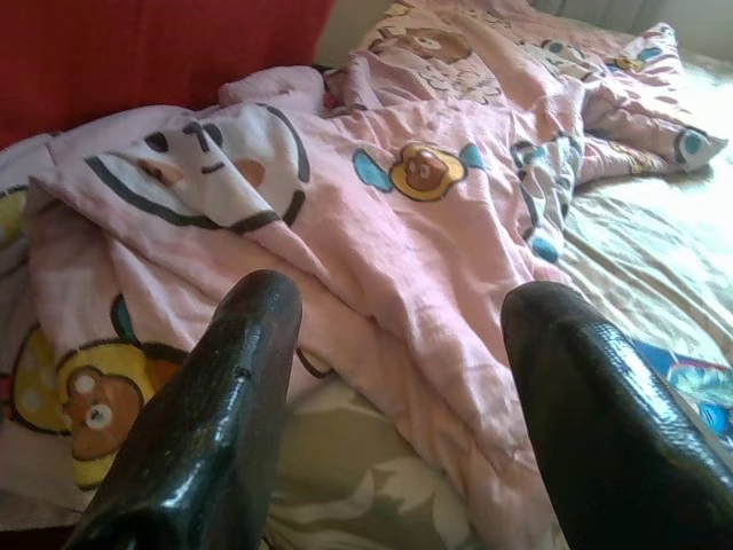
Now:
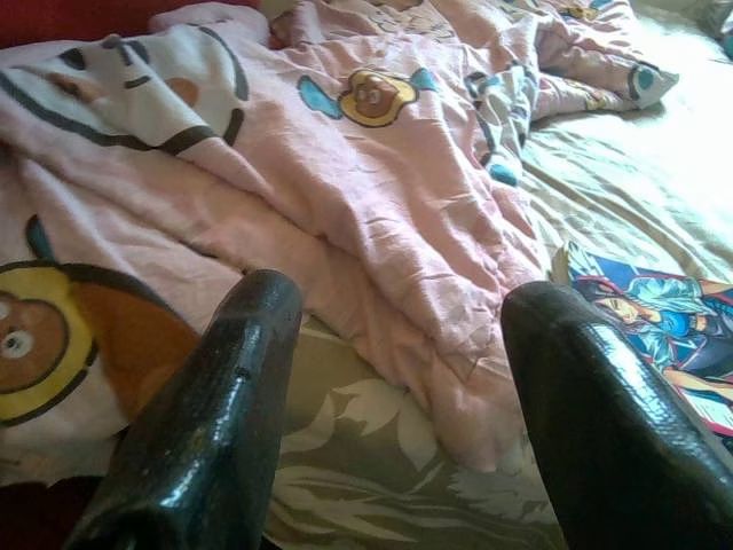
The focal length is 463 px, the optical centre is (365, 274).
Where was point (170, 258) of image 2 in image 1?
hidden
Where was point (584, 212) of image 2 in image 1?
[624, 288]
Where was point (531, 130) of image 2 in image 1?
[575, 195]
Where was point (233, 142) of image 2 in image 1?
[292, 222]
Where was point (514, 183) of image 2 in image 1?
[555, 259]
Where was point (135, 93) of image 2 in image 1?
[210, 178]
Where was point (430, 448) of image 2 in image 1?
[462, 532]
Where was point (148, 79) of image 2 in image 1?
[222, 165]
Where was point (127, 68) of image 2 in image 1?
[204, 154]
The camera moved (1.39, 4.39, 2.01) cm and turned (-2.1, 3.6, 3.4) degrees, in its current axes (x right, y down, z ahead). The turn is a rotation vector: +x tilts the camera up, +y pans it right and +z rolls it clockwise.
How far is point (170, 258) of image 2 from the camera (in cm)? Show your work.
Match in image 1: hidden, so can't triangulate
Estimated depth ≈ 26.4 cm
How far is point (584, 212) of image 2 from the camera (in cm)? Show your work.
Match in image 1: (624, 288)
Lens distortion: small
Without the rotation = (624, 288) rotated by (2.1, -3.6, -3.4) degrees = (587, 257)
Shift in y = 257 - 212 = 45 px
Pixels from centre = 257 - 274 = -17 px
Depth = (focal length * move down - pixels from centre * move ahead) / shift = (463 * 4.39 - (-17) * 2.01) / 45 = (2032.57 - (-34.17)) / 45 = 2066.74 / 45 = 45.9 cm
